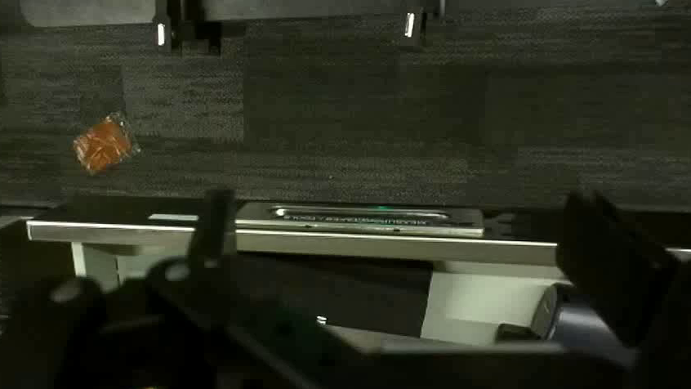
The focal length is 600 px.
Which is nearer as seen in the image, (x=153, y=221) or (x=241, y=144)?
(x=153, y=221)

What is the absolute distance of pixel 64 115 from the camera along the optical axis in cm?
151.3

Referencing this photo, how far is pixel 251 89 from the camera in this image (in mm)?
1396

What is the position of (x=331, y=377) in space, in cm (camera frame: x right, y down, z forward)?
(-0.2, 2.4, 8.0)

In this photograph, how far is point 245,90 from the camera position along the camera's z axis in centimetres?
139.9

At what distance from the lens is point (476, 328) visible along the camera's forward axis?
1.833 ft

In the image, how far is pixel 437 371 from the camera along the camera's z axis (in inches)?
3.49

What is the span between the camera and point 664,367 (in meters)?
0.086

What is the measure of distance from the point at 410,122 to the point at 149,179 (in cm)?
68.3

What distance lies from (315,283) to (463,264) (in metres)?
0.130

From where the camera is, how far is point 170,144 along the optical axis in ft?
4.835

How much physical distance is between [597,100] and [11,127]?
57.04 inches

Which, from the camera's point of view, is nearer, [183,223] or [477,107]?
[183,223]

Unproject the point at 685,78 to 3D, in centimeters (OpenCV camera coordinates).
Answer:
(66.3, -22.9, 123.8)

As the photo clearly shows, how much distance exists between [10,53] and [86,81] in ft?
0.764

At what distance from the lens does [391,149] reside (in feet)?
4.505

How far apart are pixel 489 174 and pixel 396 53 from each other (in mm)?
335

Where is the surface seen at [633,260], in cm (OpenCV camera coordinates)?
(6.1, 1.4, 13.4)

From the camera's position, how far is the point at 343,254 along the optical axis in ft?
1.607

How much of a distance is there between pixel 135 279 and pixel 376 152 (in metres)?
1.275

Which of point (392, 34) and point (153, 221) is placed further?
point (392, 34)
